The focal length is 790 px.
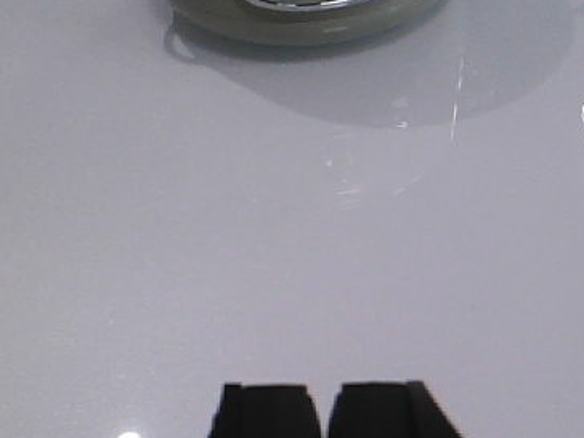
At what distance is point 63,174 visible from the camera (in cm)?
50.0

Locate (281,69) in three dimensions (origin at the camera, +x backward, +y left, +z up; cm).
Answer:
(-56.1, 0.7, 10.6)

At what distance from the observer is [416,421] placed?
4.04 inches

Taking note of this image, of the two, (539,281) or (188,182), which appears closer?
(539,281)

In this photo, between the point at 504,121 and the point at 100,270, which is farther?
the point at 504,121

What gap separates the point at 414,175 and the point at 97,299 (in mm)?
193

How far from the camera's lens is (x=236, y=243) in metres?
0.438

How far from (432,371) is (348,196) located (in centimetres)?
12.9

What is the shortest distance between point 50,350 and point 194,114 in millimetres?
197

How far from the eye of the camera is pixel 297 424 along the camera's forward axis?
0.103 m

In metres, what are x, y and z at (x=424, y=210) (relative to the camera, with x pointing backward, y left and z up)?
(-0.443, -0.075, 0.005)

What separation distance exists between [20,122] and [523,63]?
1.132 feet

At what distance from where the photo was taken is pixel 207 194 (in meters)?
0.471

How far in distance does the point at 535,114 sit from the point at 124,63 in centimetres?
29.4

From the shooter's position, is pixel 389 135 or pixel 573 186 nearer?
pixel 573 186

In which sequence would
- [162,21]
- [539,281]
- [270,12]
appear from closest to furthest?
[539,281]
[270,12]
[162,21]

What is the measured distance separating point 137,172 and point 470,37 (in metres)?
0.258

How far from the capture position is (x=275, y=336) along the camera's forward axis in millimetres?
389

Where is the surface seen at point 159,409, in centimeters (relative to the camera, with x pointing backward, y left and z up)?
(-36.7, 6.1, -8.8)

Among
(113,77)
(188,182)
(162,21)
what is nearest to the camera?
(188,182)

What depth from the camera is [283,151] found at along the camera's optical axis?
49.3 centimetres

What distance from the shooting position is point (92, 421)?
368mm

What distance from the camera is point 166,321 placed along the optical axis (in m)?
0.403
